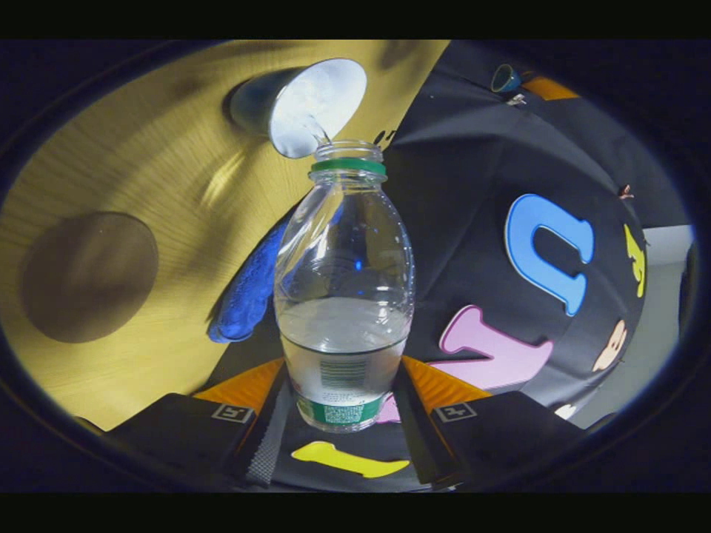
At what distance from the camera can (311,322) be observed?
0.312ft

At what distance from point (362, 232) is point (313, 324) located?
46 millimetres

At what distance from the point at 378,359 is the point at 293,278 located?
0.06m

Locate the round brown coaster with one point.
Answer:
(87, 275)

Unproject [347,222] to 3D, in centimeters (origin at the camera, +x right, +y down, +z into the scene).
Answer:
(-0.3, -2.0, 9.4)

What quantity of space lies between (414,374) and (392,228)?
84 millimetres

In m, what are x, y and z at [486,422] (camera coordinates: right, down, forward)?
(0.050, 0.061, 0.060)

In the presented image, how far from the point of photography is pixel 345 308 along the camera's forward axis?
9.3 cm

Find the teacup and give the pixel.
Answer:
[304,104]

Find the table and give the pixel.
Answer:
(163, 185)

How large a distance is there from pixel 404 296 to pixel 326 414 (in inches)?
3.34

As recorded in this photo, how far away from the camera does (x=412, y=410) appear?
0.09m

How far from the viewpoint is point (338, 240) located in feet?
0.30

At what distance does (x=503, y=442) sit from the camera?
47 mm

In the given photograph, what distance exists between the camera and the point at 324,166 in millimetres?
97

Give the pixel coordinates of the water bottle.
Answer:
(344, 296)

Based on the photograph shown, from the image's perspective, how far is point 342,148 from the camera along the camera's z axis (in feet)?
0.32

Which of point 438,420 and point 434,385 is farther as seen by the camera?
point 434,385

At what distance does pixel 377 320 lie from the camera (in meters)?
0.10
